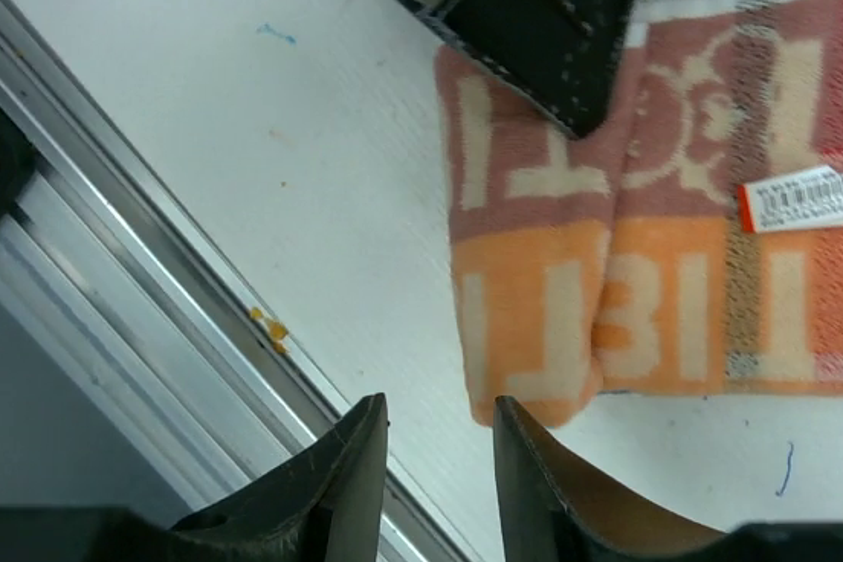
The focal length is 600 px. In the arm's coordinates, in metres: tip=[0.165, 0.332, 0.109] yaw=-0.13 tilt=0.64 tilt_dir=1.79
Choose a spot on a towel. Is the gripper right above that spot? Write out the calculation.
Towel: at (610, 274)
Going straight down, the gripper lands at: (472, 360)
Gap right in the image: about 0.040 m
Gap up in the image: about 0.024 m
Image right, in the arm's axes = (cos(yaw), sin(yaw)) = (cos(-0.13), sin(-0.13)) = (0.992, -0.130)
Image up, in the arm's axes = (-sin(yaw), cos(yaw)) = (0.130, 0.992)
Move = gap right * image right + gap up * image up = 0.040 * (0.992, -0.130) + 0.024 * (0.130, 0.992) = (0.043, 0.019) m
New position = tip + move = (0.165, 0.332) + (0.043, 0.019) = (0.208, 0.351) m
Length of the move = sqrt(0.043^2 + 0.019^2) = 0.047 m
Lined up (within 0.02 m)? 0.047 >= 0.02, so no
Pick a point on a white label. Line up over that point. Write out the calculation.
White label: at (820, 197)
Going straight down, the gripper lands at: (472, 360)
Gap right in the image: about 0.100 m
Gap up in the image: about 0.049 m
Image right, in the arm's axes = (cos(yaw), sin(yaw)) = (cos(-0.13), sin(-0.13)) = (0.992, -0.130)
Image up, in the arm's axes = (-sin(yaw), cos(yaw)) = (0.130, 0.992)
Move = gap right * image right + gap up * image up = 0.100 * (0.992, -0.130) + 0.049 * (0.130, 0.992) = (0.106, 0.036) m
New position = tip + move = (0.165, 0.332) + (0.106, 0.036) = (0.271, 0.368) m
Length of the move = sqrt(0.106^2 + 0.036^2) = 0.112 m
Lined up already (within 0.02 m)? 0.112 >= 0.02, so no
